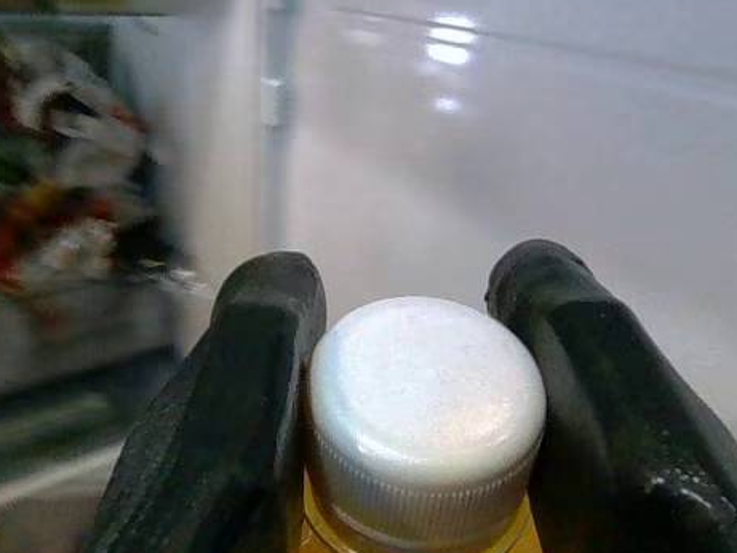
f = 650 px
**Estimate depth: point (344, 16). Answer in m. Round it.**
Depth: 0.38 m.

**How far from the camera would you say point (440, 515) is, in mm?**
It's 67 mm away.

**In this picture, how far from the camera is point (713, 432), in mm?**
Looks like 62 mm.

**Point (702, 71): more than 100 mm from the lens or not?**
Yes.

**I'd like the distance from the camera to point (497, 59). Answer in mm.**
Close to 297 mm.

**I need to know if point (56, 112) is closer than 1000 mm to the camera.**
Yes.

